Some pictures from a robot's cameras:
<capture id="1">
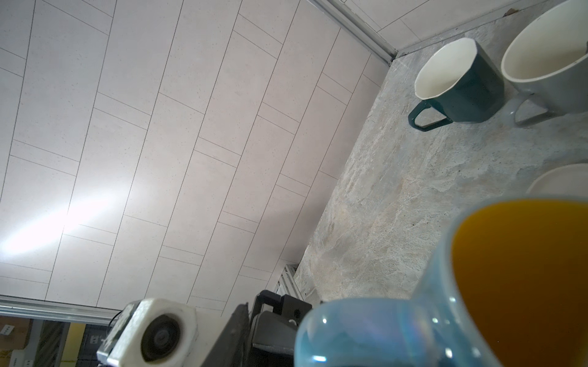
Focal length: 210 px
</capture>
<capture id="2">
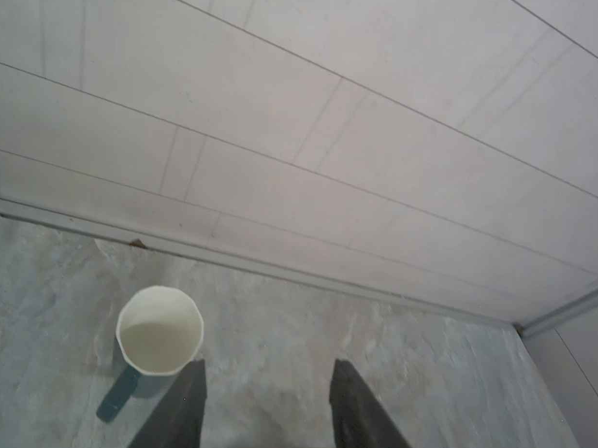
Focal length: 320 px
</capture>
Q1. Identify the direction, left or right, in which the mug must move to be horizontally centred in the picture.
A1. right

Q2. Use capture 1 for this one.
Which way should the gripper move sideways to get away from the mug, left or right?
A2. left

